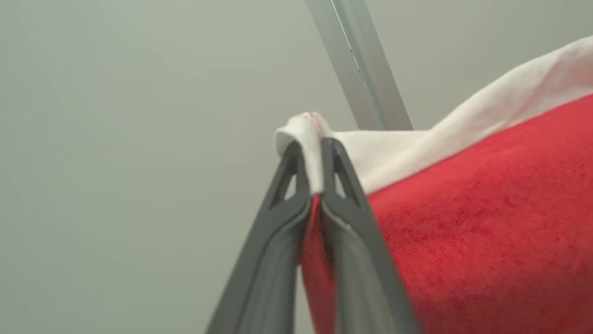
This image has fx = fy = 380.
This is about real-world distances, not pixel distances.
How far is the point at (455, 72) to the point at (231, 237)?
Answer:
The straight-line distance between the point at (455, 72) and the point at (231, 237) is 36.7 centimeters.
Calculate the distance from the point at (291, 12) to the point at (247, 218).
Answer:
The estimated distance from the point at (247, 218) to the point at (291, 12) is 25.7 centimeters.
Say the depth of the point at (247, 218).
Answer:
Relative to the camera, the point at (247, 218) sits at a depth of 46.3 centimeters.
